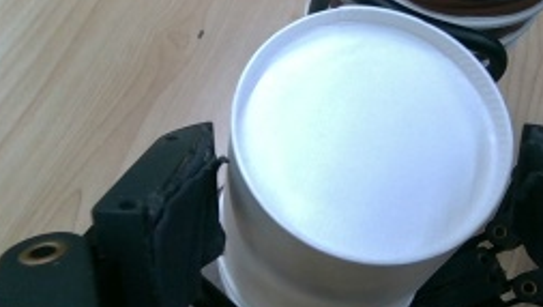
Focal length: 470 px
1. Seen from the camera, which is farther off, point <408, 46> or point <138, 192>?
point <408, 46>
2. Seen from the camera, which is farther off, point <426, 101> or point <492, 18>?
point <492, 18>
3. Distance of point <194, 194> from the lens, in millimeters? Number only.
84
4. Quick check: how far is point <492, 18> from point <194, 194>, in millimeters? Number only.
114
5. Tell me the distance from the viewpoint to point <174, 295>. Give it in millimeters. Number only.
78
